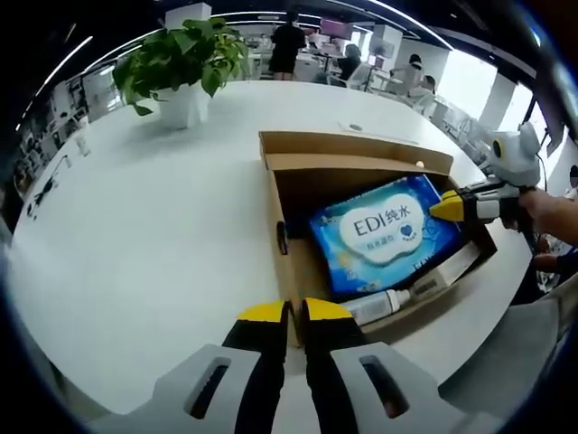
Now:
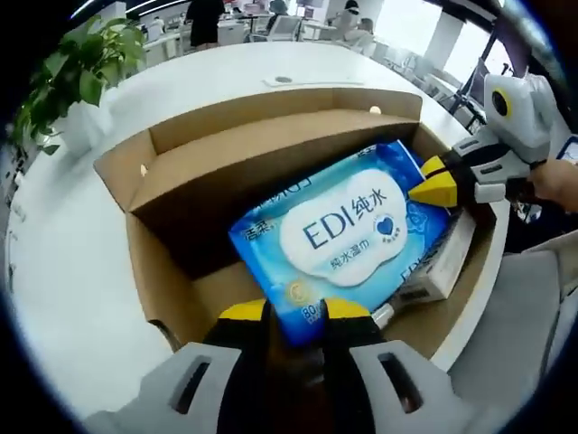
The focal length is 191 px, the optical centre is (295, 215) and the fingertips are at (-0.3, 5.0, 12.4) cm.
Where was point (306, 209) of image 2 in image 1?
[357, 212]
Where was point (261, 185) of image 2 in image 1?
[333, 193]
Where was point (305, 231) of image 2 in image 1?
[355, 225]
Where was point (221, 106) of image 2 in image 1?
[313, 135]
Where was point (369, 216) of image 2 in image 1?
[396, 222]
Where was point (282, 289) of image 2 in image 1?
[335, 256]
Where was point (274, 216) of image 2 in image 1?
[337, 214]
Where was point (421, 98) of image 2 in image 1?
[453, 158]
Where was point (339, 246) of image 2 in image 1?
[374, 236]
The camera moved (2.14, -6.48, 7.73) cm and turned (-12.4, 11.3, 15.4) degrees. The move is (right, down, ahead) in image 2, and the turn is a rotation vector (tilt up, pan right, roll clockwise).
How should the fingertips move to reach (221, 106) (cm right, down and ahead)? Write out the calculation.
Same point in image 1: (313, 135)
Lens distortion: too large to triangulate
Depth ≈ 20.1 cm
Right of the camera ≈ -9.4 cm
Down from the camera ≈ -13.9 cm
From the fingertips = (right, down, depth) - fingertips = (-9.4, -13.9, 20.1) - (-0.3, 5.0, 12.4) = (-9.1, -18.9, 7.7) cm
Between the fingers? no
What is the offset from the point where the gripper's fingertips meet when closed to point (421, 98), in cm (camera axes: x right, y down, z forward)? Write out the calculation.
Same point in image 1: (453, 158)
Lens distortion: too large to triangulate
Depth ≈ 16.8 cm
Right of the camera ≈ 15.8 cm
Down from the camera ≈ -14.8 cm
From the fingertips = (right, down, depth) - fingertips = (15.8, -14.8, 16.8) - (-0.3, 5.0, 12.4) = (16.1, -19.8, 4.4) cm
Between the fingers? no
